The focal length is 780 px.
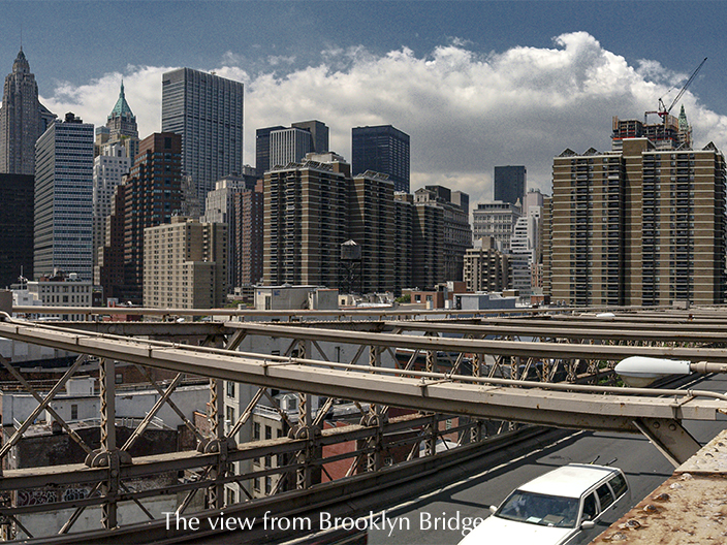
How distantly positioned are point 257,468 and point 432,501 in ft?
80.4

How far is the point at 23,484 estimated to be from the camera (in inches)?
513

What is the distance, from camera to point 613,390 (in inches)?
245

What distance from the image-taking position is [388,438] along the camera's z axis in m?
30.6

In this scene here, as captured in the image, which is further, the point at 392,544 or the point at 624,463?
the point at 624,463

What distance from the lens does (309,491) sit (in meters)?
15.0

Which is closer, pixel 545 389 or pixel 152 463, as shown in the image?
pixel 545 389

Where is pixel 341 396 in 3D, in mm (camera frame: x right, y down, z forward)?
(-239, 1301, 8099)

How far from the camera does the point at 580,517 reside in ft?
38.0

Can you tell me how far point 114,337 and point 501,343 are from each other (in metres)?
6.08

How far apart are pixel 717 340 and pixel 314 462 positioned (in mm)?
8079

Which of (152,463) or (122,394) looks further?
(122,394)

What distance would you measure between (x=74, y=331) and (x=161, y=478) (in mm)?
35024

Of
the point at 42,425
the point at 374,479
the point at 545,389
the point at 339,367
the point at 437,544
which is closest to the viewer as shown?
the point at 545,389

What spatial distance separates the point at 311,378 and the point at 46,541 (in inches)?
266

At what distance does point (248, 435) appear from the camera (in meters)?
21.8

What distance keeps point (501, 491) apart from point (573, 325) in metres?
4.22

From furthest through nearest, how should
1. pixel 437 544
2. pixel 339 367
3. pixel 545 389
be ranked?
pixel 437 544 > pixel 339 367 > pixel 545 389

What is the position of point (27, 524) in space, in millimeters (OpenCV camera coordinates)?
(-17806, 13367, 40208)

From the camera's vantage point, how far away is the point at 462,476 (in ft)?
61.2

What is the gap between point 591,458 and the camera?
19944 mm

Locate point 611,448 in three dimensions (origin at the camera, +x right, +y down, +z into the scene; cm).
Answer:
(671, 478, 2138)

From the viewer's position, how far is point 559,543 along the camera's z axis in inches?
441
